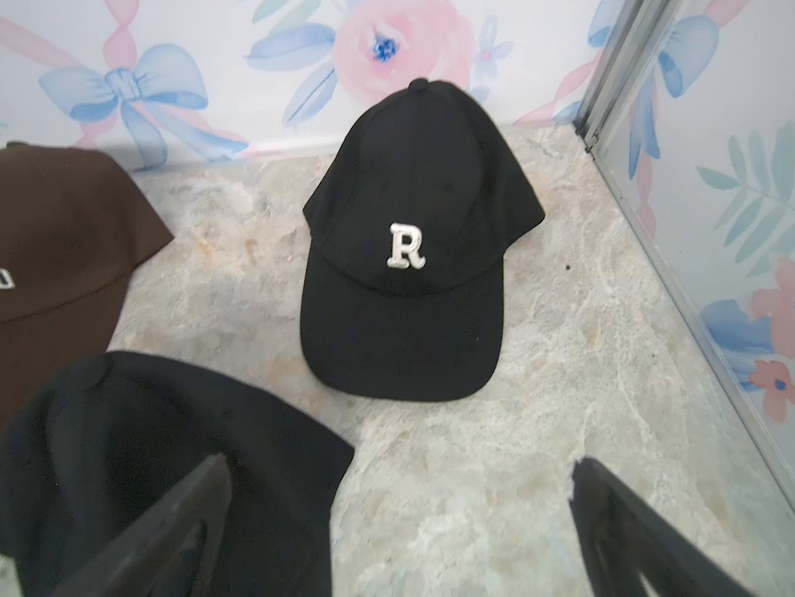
Q: Which horizontal direction in the camera image points from the brown cap at (36,226) toward the black cap at (424,201): right or left?
A: Right
Q: Is a leftward sweep from the image centre the one that risks meeting the brown cap at (36,226)?
A: Yes
